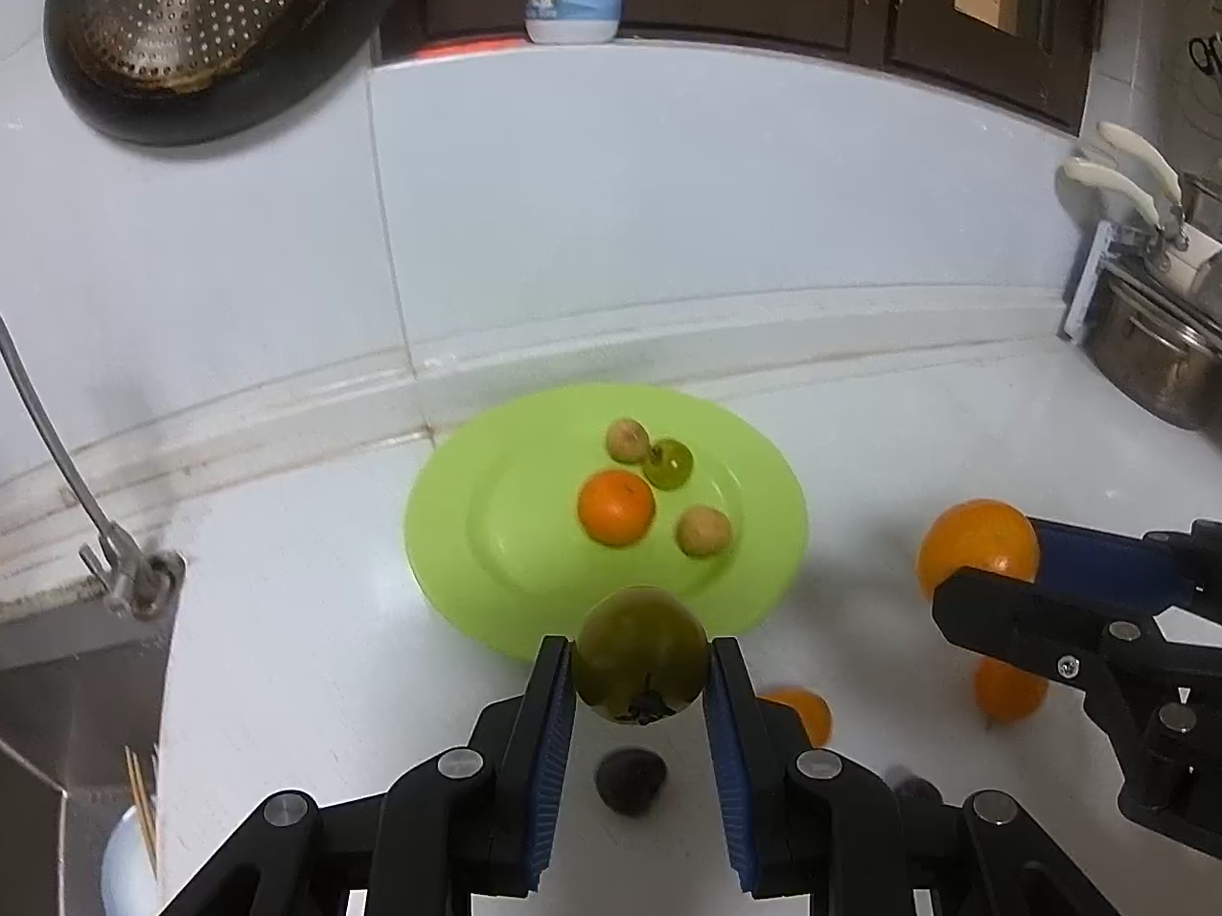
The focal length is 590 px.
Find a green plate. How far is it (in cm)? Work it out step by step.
Location: (498, 548)
Edges: (404, 540), (801, 492)
Span in the image = sqrt((801 - 404)^2 + (540 - 492)^2) = 400 px
Actual span ≈ 22.2 cm
Distance = focal length * actual span / span in the image = 590 * 22.2 / 400 = 32.7 cm
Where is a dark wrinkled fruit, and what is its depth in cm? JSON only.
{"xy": [632, 777], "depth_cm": 20.8}
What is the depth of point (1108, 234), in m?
0.46
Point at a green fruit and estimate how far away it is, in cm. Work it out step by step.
Location: (642, 652)
Edges: (639, 587), (639, 723)
Span in the image = 723 - 587 = 136 px
Actual span ≈ 2.7 cm
Distance = focal length * actual span / span in the image = 590 * 2.7 / 136 = 11.7 cm
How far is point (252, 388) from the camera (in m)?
0.33
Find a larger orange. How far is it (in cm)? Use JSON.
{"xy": [988, 535], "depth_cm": 12.7}
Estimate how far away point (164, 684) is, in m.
0.24
